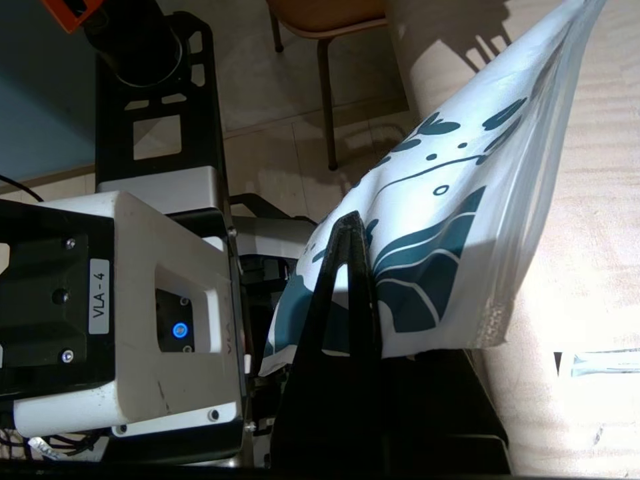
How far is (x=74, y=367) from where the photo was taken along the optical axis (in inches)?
8.55

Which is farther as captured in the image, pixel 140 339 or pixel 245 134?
pixel 245 134

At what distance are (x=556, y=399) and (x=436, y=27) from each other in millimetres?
275

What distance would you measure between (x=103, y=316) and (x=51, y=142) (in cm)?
108.4

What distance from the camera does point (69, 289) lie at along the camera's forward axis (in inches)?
8.88

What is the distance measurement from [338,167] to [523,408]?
0.924 meters

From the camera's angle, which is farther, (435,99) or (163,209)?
(163,209)

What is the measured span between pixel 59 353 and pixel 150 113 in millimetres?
400

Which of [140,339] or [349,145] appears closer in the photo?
[140,339]

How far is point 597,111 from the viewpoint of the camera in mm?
288

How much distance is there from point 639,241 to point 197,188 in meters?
0.420

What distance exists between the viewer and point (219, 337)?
1.398 ft

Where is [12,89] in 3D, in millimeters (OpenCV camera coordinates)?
(-639, -314, 900)

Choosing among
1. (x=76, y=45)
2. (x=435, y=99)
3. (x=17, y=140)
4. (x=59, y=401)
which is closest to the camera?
(x=59, y=401)

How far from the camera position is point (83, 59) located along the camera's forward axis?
89.8 cm

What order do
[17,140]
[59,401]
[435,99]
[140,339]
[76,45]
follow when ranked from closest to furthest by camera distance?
[59,401]
[140,339]
[435,99]
[76,45]
[17,140]

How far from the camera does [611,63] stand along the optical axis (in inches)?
11.63

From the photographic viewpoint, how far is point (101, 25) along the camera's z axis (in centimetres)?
44.2

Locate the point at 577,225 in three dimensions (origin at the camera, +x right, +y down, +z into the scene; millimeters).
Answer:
(166, -10, 272)

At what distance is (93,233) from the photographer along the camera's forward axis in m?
0.241

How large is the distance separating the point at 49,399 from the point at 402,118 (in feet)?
3.466

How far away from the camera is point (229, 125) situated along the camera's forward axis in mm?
1238

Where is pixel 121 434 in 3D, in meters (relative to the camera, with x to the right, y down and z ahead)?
(-0.208, 0.203, 0.450)
